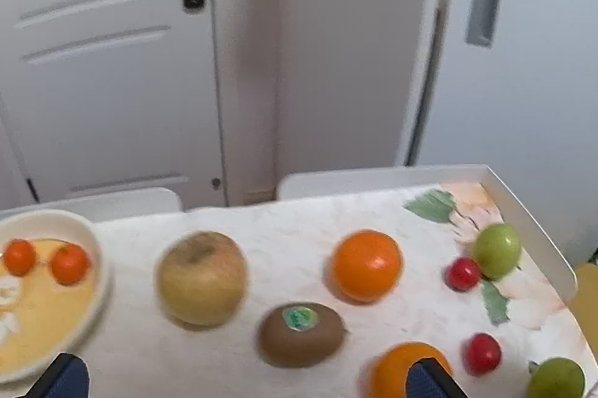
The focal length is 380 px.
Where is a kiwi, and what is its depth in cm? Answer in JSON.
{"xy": [300, 333], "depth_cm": 25.1}
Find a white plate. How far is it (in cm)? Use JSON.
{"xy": [62, 225], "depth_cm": 35.0}
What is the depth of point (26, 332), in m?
0.280
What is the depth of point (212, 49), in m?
1.030
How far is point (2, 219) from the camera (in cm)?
34.8
